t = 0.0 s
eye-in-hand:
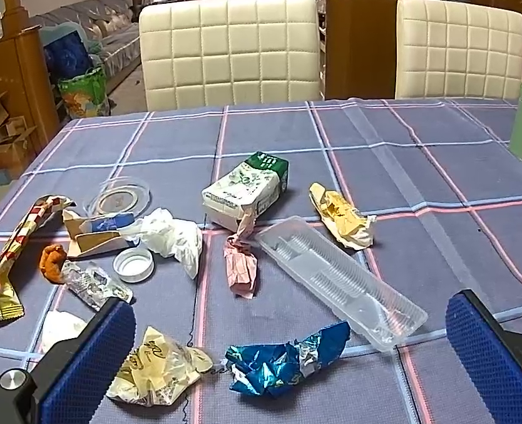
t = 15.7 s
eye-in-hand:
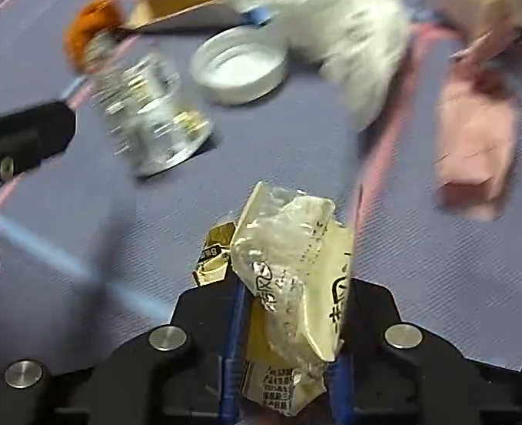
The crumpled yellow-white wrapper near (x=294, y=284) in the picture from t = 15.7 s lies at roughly 0.091 metres from the camera.
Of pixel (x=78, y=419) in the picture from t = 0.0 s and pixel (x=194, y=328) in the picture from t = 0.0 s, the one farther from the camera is pixel (x=194, y=328) in the picture from t = 0.0 s.
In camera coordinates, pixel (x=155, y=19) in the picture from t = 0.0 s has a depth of 0.730 metres.
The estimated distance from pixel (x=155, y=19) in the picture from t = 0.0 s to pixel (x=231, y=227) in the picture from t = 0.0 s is 0.574 metres.
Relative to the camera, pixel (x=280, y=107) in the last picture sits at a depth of 0.192 metres.
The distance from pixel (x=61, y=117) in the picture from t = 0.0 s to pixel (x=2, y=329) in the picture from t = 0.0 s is 2.576 metres.
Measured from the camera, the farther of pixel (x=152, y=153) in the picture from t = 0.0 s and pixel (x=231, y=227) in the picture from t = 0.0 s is pixel (x=152, y=153) in the picture from t = 0.0 s.
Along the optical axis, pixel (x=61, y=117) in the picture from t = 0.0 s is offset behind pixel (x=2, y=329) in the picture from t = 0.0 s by 2.149 metres.
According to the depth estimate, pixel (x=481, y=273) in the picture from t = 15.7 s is 0.139 metres from the camera.
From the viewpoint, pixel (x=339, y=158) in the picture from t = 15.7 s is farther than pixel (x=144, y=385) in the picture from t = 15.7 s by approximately 0.102 metres.
